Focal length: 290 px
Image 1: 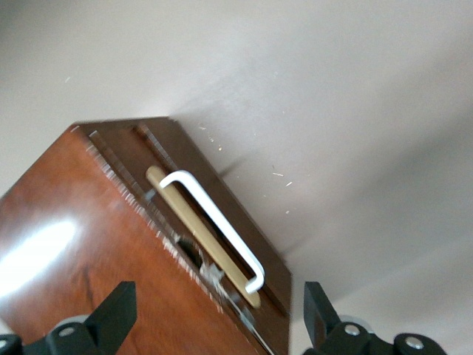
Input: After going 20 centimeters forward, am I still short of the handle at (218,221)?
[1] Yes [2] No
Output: 2
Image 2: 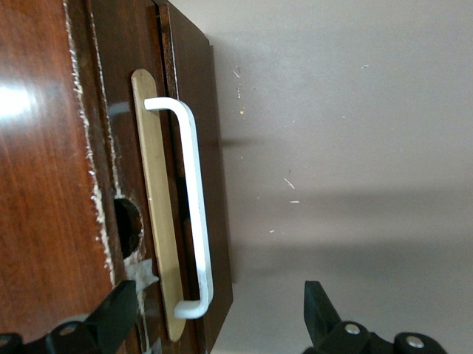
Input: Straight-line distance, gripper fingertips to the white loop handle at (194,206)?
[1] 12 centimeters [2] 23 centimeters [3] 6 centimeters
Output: 3
